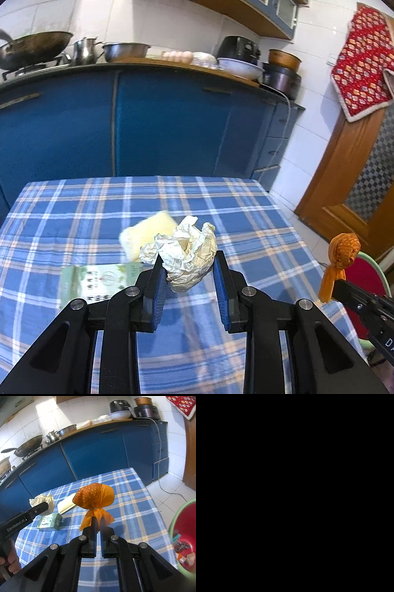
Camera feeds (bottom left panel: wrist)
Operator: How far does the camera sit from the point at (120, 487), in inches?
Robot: Approximately 12.6 in.
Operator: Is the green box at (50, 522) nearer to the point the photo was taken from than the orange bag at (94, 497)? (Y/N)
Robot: N.
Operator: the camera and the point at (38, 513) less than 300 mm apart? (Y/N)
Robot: Y.
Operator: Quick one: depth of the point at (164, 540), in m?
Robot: Approximately 0.137 m.
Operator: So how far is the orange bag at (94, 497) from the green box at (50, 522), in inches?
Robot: Approximately 8.6 in.
